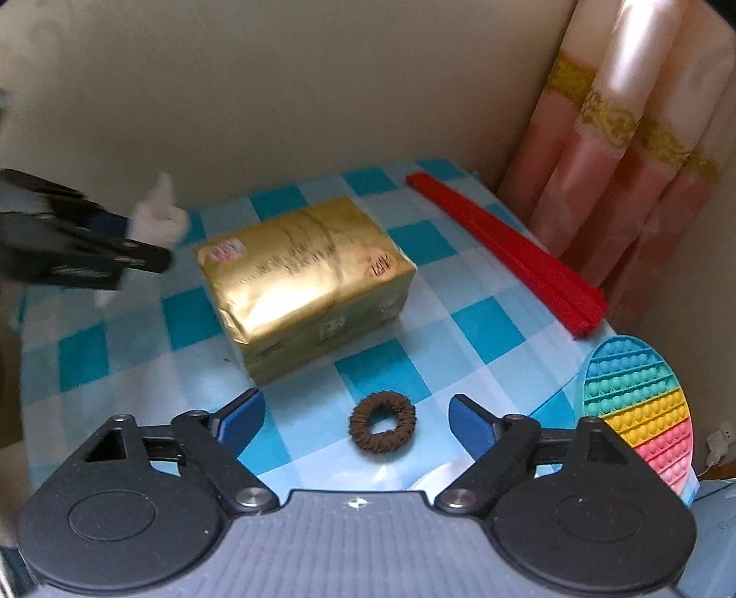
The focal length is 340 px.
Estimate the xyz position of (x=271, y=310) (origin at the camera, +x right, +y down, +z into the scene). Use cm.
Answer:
(-5.8, 0.7, 20.5)

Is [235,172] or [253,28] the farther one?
[235,172]

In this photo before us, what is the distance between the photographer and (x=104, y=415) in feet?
0.639

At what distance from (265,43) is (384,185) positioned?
22.0 cm

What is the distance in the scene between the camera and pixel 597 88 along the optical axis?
11.41 inches

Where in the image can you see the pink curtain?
[640,150]

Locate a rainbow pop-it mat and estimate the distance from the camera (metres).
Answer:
[640, 407], 0.261 metres

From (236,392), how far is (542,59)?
1.910 ft

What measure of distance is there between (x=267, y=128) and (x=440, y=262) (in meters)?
0.221

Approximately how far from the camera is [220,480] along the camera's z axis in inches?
2.29

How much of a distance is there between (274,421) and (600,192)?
46.0 centimetres

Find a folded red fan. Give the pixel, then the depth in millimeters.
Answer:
(510,248), 351 millimeters

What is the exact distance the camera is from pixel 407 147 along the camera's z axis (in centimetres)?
42.9

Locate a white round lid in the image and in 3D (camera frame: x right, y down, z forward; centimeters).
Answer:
(440, 477), at (3.6, 8.7, 15.2)

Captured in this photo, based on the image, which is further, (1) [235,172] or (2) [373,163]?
(2) [373,163]

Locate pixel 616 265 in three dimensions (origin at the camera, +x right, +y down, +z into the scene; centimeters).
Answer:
(47.8, -7.0, 54.1)

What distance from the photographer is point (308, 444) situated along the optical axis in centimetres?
21.8

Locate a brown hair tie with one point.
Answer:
[382, 422]

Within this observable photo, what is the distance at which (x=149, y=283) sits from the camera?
272mm

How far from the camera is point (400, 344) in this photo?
0.277 m

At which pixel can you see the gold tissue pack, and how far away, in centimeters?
(307, 281), 22.1 centimeters

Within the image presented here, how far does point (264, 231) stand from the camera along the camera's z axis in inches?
9.60

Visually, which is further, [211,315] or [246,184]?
[246,184]
